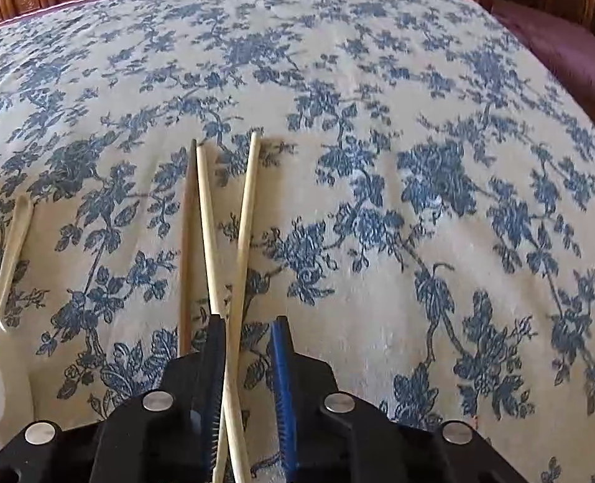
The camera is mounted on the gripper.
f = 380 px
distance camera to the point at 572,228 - 19 cm.
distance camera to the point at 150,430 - 7 cm.
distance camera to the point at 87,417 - 12 cm.
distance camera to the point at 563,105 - 28 cm.
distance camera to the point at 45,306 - 15 cm.
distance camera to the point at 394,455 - 6 cm.
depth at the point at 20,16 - 97 cm.
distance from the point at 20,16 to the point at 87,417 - 156 cm.
